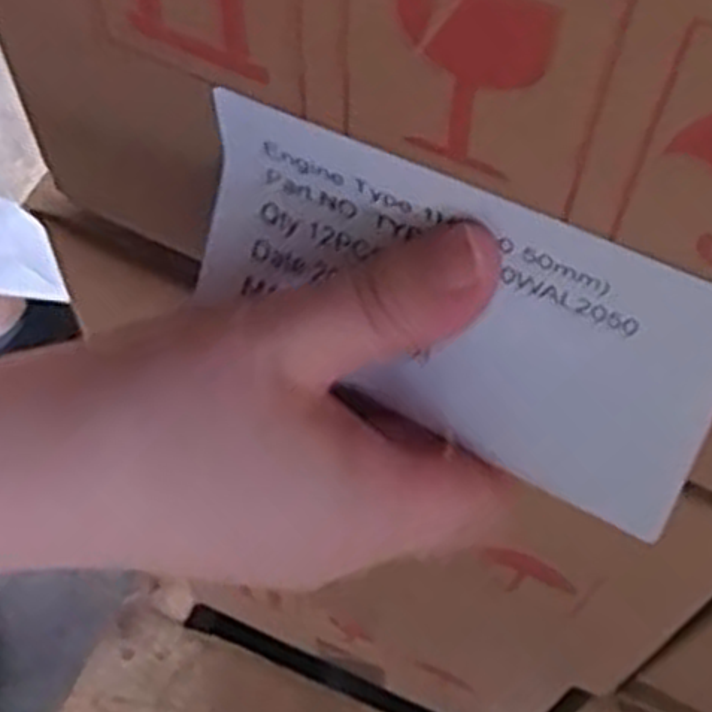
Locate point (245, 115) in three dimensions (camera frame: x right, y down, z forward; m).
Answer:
(-0.023, -0.050, 0.228)

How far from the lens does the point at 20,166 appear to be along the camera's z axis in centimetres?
101.8

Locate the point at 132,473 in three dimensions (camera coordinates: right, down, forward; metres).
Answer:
(-0.042, 0.022, 0.214)

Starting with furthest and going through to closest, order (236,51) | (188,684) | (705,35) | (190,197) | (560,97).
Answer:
1. (188,684)
2. (190,197)
3. (236,51)
4. (560,97)
5. (705,35)

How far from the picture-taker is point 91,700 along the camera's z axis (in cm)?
70.1

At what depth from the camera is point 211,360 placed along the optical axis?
0.22 m

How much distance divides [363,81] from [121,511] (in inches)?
3.65

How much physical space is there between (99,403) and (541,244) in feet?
0.30

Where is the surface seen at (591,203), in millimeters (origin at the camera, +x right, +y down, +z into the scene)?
(44, -28, 199)

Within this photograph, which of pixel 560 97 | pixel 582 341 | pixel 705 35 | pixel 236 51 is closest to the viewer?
pixel 705 35

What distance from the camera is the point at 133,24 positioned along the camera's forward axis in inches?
8.62

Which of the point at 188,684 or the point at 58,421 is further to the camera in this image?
the point at 188,684

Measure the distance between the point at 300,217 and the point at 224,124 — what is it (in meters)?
0.03

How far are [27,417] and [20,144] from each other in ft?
2.85

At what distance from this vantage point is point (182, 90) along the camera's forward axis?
0.759 feet

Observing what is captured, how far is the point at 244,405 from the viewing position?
0.22m

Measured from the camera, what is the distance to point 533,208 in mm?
208

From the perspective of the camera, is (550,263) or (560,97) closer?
(560,97)

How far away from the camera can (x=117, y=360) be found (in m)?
0.22

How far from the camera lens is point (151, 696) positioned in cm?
70.6

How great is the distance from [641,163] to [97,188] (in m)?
0.16

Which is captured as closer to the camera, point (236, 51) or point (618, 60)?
point (618, 60)
